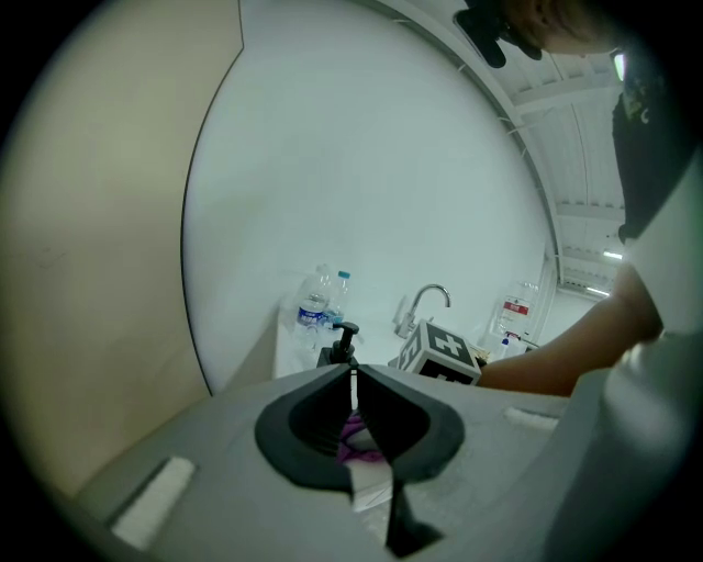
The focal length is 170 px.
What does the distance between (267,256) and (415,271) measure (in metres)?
0.60

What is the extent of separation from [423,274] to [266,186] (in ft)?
2.36

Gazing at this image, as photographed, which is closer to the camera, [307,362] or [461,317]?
[307,362]

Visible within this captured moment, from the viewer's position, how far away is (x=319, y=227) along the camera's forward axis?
1.730 ft

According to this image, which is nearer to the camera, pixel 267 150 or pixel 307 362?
pixel 307 362

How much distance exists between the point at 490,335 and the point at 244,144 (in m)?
1.92

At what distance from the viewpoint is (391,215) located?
61.7 centimetres

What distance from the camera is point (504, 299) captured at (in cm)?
108.6

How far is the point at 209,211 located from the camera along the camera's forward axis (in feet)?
1.26

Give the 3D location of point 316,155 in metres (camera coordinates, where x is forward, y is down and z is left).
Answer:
(0.470, -0.421, 0.120)

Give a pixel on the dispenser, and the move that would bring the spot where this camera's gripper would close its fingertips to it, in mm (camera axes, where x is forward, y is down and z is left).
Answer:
(341, 343), offset (201, 68, 31)

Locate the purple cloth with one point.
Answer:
(357, 439)

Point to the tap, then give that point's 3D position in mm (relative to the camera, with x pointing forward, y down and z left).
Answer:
[408,323], at (672, 180, -234)

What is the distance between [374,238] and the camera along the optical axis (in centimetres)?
60.9

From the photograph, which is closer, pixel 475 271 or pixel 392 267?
pixel 392 267

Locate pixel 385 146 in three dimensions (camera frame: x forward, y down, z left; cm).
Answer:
(54.7, -53.6, -12.7)

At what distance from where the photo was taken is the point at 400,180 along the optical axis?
0.60 m

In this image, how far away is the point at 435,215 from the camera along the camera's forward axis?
70.3 centimetres

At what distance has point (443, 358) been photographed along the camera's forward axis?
0.411 ft

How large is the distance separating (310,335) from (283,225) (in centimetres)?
34.1
